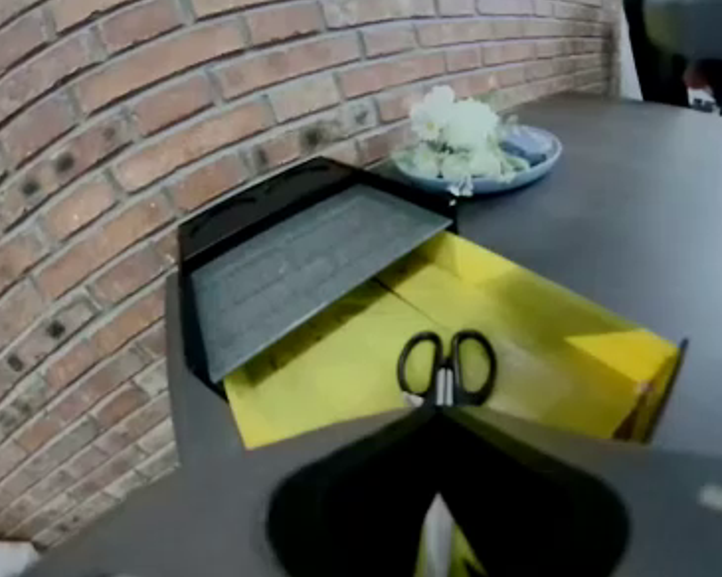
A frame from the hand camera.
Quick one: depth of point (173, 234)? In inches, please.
17.0 inches

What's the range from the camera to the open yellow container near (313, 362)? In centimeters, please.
23.3 centimeters

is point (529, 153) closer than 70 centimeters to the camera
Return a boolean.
true

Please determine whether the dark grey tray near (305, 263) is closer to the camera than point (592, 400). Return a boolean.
false

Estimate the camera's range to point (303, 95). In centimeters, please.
42.4 centimeters

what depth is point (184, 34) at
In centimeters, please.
30.6 centimeters

